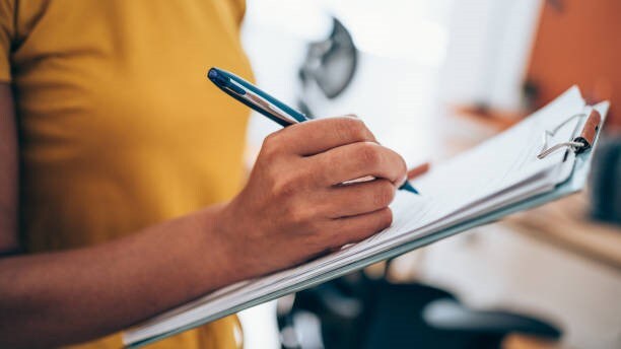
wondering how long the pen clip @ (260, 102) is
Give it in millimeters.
Roughly 47 millimeters.

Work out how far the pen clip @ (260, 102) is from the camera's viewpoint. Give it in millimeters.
It's 343 millimeters away.

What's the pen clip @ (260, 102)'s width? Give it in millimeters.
6 millimeters

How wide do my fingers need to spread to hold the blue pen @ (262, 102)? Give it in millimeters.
Maybe 11 millimeters.

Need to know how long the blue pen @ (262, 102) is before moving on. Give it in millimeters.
Around 140 millimeters, longest side.

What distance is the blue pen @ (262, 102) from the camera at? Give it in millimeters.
It's roughly 343 millimeters from the lens.

